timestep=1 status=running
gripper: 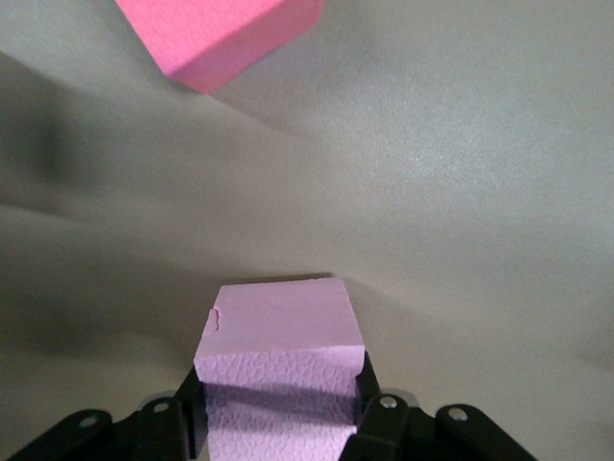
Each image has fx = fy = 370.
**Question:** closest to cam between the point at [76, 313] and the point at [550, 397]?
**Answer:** point at [76, 313]

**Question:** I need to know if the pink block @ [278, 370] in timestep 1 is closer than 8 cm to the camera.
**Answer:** no

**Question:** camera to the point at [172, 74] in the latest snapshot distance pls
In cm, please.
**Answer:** 12

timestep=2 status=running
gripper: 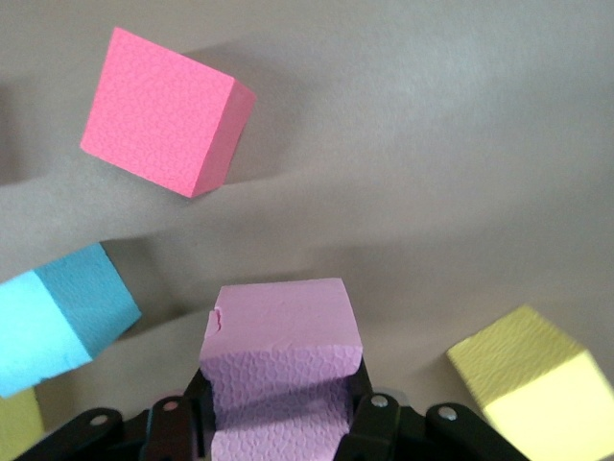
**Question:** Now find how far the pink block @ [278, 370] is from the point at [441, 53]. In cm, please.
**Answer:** 20

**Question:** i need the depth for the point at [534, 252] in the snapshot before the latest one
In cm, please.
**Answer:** 20

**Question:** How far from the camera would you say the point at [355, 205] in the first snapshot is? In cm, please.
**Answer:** 19

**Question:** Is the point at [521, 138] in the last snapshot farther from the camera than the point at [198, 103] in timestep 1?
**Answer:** yes

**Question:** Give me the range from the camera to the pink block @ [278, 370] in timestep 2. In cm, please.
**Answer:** 13

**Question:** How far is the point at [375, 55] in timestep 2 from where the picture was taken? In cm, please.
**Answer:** 22

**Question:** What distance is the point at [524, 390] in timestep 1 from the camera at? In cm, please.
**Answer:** 22

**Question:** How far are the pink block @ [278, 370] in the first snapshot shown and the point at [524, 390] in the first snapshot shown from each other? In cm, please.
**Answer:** 17

